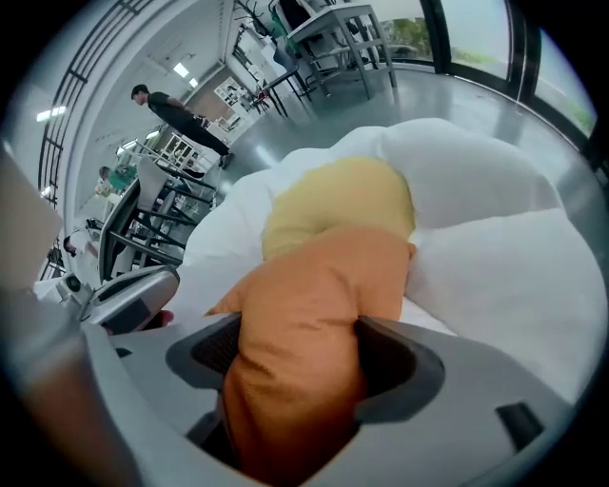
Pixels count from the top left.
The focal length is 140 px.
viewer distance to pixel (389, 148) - 26.8 cm
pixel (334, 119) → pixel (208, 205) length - 157.9 cm
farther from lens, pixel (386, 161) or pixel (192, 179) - pixel (192, 179)
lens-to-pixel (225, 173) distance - 163.7 cm
